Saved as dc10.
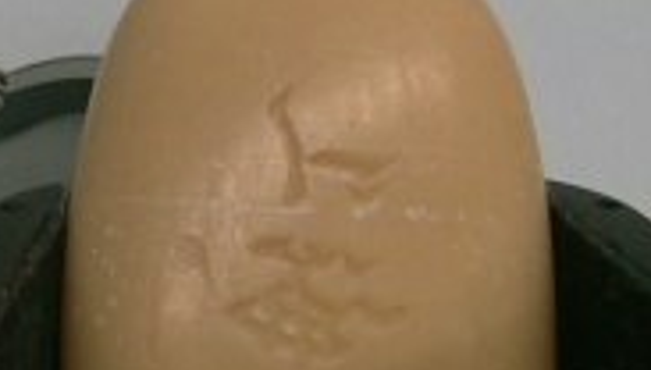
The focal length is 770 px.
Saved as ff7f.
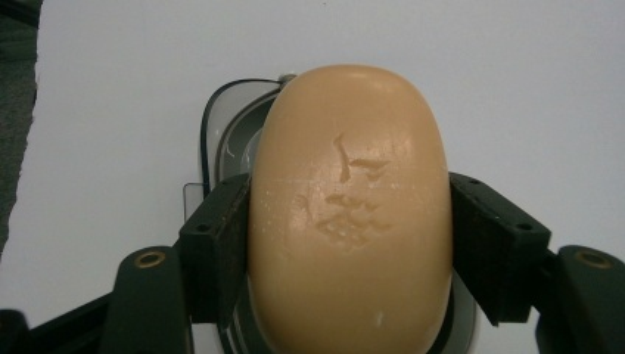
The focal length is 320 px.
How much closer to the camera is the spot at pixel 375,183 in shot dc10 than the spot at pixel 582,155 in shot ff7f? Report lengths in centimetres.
10.1 cm

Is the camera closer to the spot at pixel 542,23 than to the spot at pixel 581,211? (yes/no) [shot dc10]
no

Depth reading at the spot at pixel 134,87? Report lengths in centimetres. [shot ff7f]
19.5 cm

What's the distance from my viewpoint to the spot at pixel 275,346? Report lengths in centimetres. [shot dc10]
7.6 cm

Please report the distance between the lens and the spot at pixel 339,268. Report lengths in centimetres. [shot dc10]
7.9 cm

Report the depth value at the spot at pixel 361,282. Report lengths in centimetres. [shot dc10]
7.9 cm

